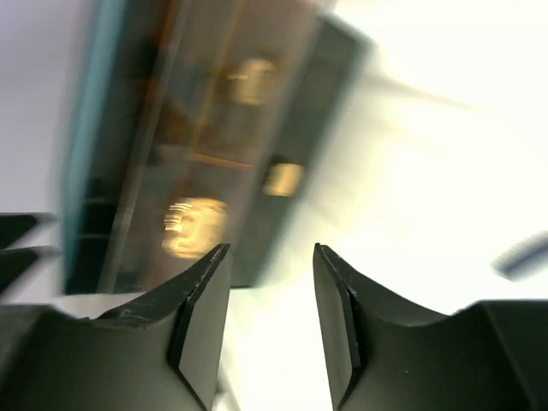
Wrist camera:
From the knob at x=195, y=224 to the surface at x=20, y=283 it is seventeen centimetres.
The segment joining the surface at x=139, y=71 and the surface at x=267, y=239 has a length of twenty-five centimetres.
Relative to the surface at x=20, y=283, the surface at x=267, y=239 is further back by thirteen centimetres.
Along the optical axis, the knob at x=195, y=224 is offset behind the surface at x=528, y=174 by thirteen centimetres.
